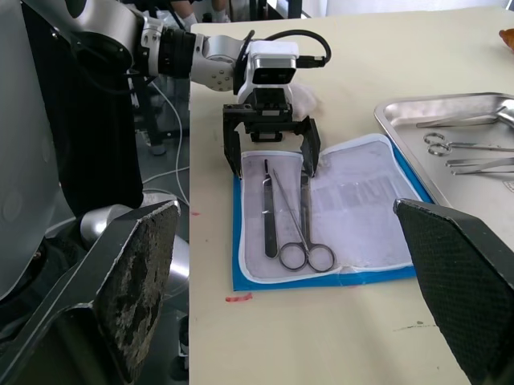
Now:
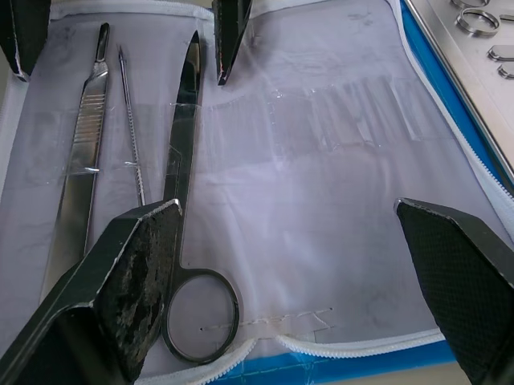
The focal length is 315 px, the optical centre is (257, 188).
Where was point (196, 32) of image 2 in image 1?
[303, 161]
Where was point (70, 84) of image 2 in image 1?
[257, 182]
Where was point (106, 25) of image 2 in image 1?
[266, 160]
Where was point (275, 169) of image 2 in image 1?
[343, 212]
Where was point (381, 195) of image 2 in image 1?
[388, 221]
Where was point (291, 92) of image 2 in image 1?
[346, 184]
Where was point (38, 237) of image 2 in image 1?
[256, 234]
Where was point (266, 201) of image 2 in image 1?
[340, 223]
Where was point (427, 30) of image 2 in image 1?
[405, 156]
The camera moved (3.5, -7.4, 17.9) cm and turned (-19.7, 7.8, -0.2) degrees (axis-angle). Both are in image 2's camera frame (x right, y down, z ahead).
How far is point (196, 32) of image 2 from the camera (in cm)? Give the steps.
Match in image 1: (303, 161)
Lens distortion: small
Without the rotation = (303, 161) rotated by (19.7, -7.8, 0.2) degrees = (262, 45)
Shift in x = 262 − 196 = 66 px
Pixels from centre = 262 − 257 = 5 px
Depth = (focal length × move right − pixels from centre × move ahead) / shift = (315 × 3.5 − 5 × 17.9) / 66 = (1102.5 − 89.5) / 66 = 1013 / 66 = 15.3 cm
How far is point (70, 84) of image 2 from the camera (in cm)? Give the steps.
Match in image 1: (257, 182)
Lens distortion: small
Without the rotation = (257, 182) rotated by (19.7, -7.8, 0.2) degrees = (212, 68)
Shift in x = 212 − 70 = 142 px
Pixels from centre = 212 − 257 = -45 px
Depth = (focal length × move right − pixels from centre × move ahead) / shift = (315 × 3.5 − (-45) × 17.9) / 142 = (1102.5 − (-805.5)) / 142 = 1908 / 142 = 13.4 cm
